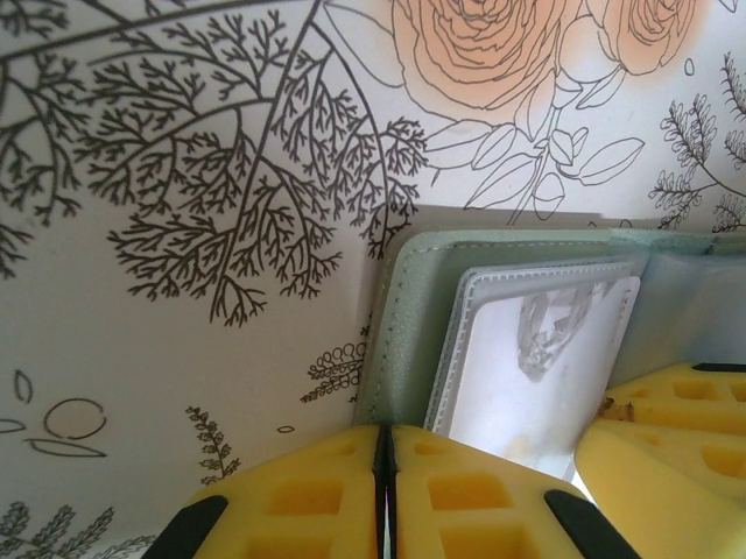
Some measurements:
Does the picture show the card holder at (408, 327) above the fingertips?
Yes.
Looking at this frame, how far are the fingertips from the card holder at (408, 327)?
About 2.7 centimetres.
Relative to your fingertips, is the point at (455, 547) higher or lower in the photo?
Lower.
